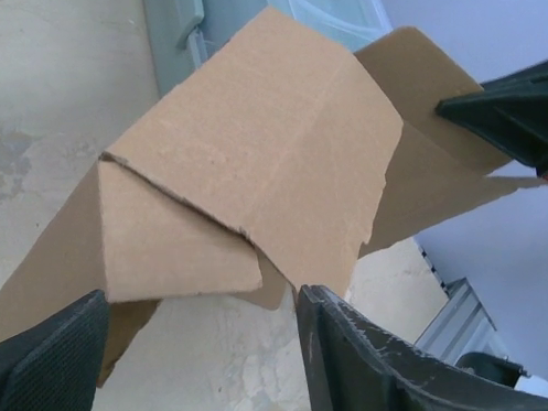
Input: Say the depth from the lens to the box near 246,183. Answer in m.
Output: 0.205 m
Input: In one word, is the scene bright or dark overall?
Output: Bright
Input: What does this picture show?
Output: A partly folded piece of brown cardboard is held among dark gripper fingers above a pale, worn surface, with a translucent bluish plastic container behind it.
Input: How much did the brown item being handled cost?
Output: The photo can't show what it cost, so I can't tell.
